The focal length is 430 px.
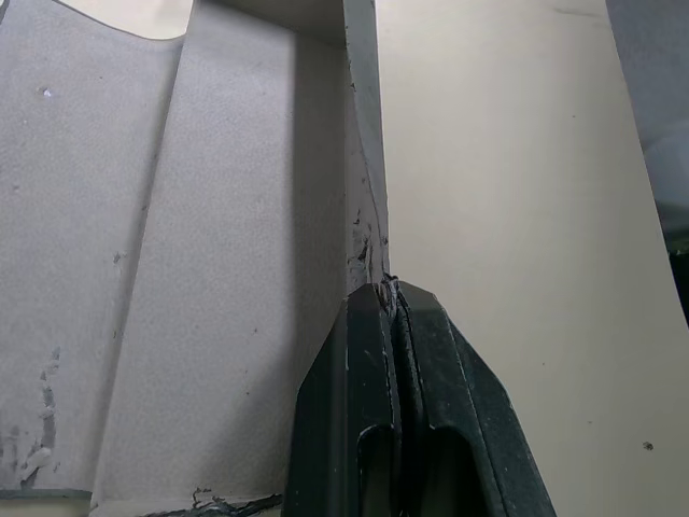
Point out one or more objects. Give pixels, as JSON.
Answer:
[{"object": "case wall", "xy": [361, 205]}]

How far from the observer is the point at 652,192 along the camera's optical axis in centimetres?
15.3

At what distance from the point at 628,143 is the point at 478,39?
7.2 cm

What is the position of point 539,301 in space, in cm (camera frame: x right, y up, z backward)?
(6.2, -1.4, -13.4)

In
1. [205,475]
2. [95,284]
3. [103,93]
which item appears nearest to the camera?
[205,475]

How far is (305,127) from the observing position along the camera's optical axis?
14.0 centimetres

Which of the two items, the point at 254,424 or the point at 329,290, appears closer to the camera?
the point at 254,424

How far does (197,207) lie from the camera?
12.3 cm

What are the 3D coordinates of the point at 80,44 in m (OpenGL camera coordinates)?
(-0.088, 0.071, -0.141)

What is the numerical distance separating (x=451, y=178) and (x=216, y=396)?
0.335ft

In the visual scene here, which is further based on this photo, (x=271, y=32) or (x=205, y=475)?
(x=271, y=32)

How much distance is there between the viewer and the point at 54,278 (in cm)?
10.8

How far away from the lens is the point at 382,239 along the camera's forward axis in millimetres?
90

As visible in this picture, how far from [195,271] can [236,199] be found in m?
0.025

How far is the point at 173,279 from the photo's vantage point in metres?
0.111

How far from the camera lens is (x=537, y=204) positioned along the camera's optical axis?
14.7 centimetres

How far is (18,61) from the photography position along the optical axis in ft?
0.421

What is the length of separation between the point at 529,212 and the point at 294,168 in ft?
0.265
